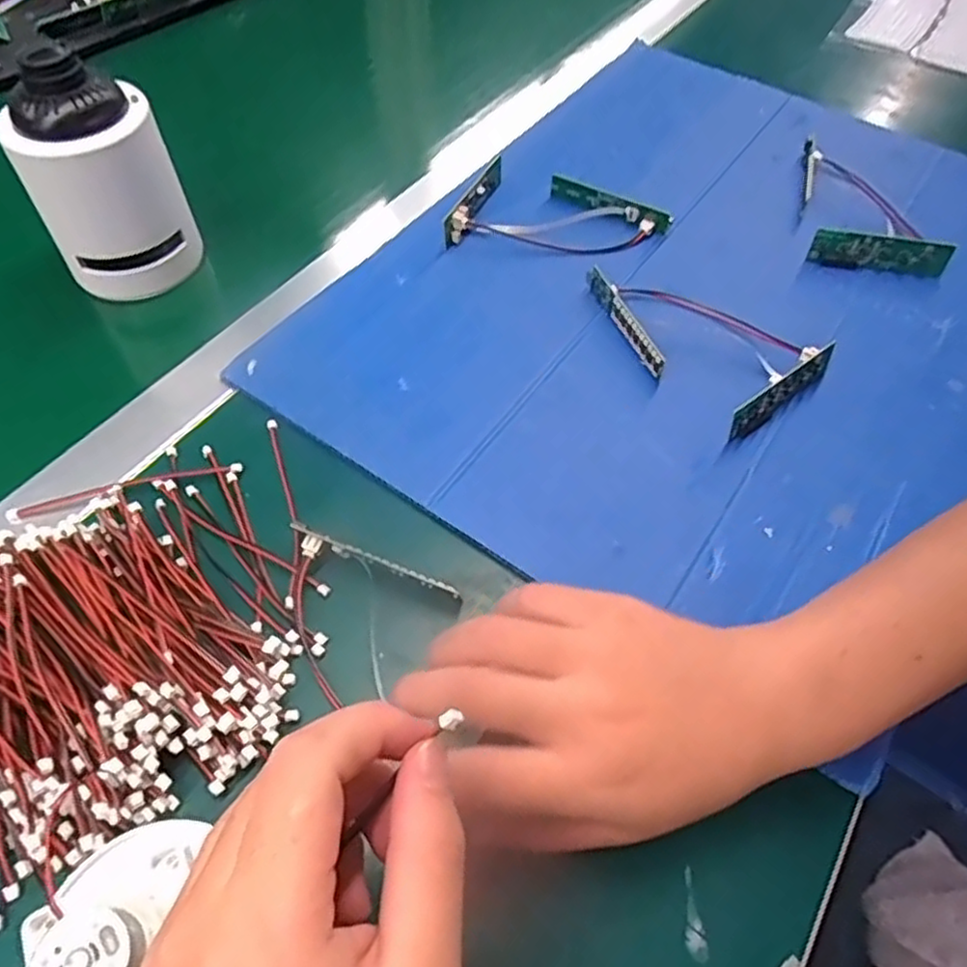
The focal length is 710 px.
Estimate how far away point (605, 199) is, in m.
0.462
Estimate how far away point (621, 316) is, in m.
0.403
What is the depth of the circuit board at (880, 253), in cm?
44.4
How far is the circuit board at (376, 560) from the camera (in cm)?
31.9
